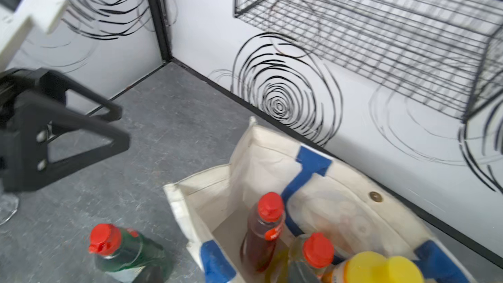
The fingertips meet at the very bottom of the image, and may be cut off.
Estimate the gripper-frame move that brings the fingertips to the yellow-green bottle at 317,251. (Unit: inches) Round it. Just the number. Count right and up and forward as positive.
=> (+4, -4, +4)
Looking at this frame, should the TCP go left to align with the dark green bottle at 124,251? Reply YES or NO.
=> YES
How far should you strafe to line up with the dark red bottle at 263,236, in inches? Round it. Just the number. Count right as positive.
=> +2
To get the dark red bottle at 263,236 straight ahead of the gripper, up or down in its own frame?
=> down
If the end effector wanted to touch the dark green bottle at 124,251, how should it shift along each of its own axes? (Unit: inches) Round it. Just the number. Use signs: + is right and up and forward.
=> (-5, -5, +5)
